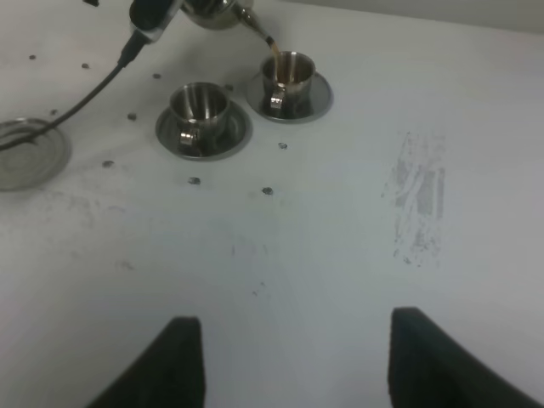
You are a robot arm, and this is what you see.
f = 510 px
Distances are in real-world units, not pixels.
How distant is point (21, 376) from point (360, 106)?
0.404 m
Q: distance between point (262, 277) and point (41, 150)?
0.257 m
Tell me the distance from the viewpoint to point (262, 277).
0.413 m
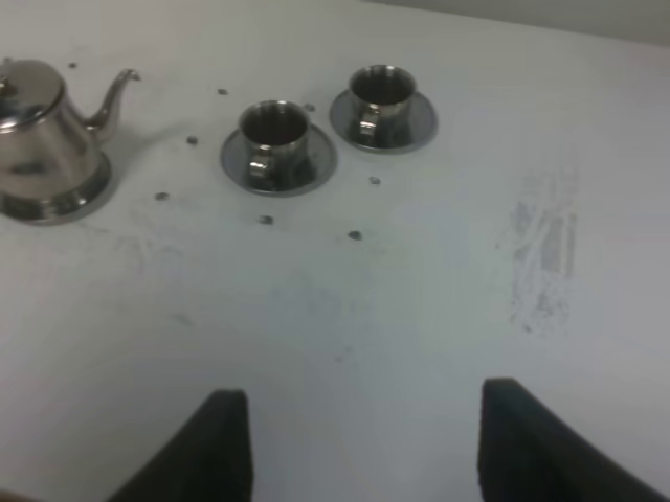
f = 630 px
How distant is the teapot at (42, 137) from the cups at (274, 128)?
0.173 m
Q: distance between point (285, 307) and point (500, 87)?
0.322 m
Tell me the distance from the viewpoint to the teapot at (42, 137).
0.430 m
